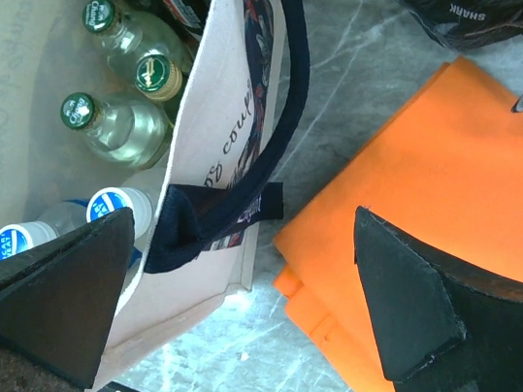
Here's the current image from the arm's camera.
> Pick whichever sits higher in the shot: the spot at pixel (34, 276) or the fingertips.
the fingertips
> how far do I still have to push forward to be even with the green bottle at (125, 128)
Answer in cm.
13.6 cm
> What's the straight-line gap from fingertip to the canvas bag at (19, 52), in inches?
9.1 in
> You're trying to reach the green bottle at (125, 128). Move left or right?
left
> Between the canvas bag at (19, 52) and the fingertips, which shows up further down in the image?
the fingertips
